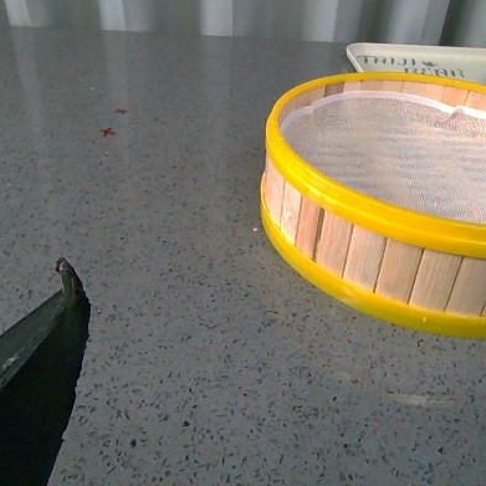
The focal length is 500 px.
Is the target, the round wooden steamer basket at pixel (x=430, y=274), left or right of where the fingers are?
Right
I need the approach-axis distance from the fingertips to the round wooden steamer basket at pixel (x=430, y=274). Give it in inches. No need to be exact. Spell it out.
Four inches
